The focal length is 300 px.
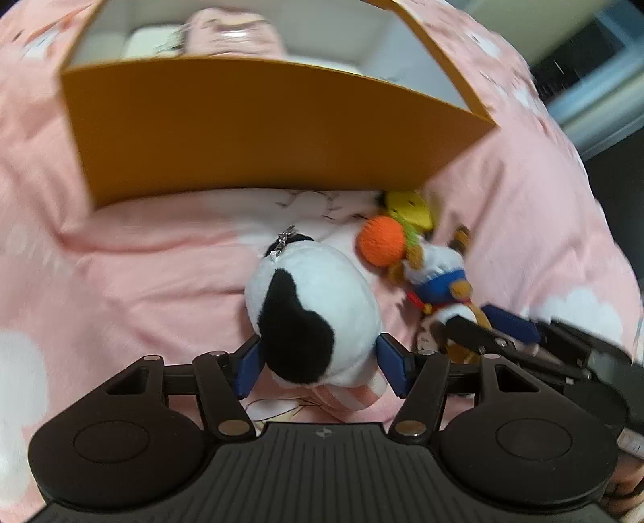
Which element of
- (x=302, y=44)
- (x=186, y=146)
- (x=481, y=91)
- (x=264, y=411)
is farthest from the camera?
(x=481, y=91)

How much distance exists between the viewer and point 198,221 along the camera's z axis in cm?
18.9

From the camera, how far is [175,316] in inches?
6.62

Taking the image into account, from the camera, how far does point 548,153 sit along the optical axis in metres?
0.27

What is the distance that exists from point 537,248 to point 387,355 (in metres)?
0.22

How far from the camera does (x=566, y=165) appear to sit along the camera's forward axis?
0.890 feet

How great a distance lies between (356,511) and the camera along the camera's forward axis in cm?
3.9

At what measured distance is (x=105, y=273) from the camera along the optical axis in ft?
0.50

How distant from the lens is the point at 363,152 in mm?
197

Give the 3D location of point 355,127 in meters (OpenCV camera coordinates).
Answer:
(0.019, -0.086, 0.167)

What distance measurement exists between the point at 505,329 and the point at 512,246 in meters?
0.09

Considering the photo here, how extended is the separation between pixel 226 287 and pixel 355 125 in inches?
5.11

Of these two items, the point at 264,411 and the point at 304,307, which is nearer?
the point at 304,307

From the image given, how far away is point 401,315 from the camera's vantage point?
24.5cm

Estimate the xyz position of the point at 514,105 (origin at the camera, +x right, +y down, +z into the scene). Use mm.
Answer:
(354, -303, 413)

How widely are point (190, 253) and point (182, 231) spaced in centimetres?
1.6

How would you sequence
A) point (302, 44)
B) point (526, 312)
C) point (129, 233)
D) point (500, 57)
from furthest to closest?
point (500, 57), point (302, 44), point (526, 312), point (129, 233)

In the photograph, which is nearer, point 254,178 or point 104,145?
point 104,145

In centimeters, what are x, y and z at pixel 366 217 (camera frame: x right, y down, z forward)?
(3.8, -4.5, 26.1)

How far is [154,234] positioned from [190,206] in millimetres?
31

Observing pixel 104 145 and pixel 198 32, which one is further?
pixel 198 32

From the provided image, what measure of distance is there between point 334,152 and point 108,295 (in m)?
0.17

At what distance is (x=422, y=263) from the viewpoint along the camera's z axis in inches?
8.59
